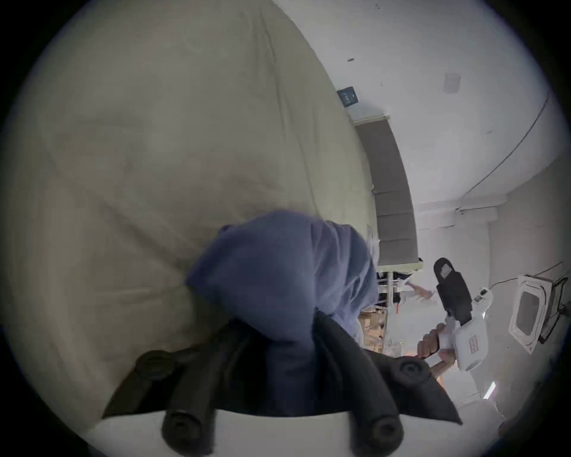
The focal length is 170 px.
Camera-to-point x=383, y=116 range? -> 1069 millimeters
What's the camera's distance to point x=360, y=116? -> 1135 millimeters
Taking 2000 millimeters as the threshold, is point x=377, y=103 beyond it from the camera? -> No
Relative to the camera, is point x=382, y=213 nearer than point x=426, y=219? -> Yes
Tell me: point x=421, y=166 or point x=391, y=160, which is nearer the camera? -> Point x=391, y=160
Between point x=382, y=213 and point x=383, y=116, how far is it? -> 878 millimeters
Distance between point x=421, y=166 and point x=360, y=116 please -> 1382 millimeters
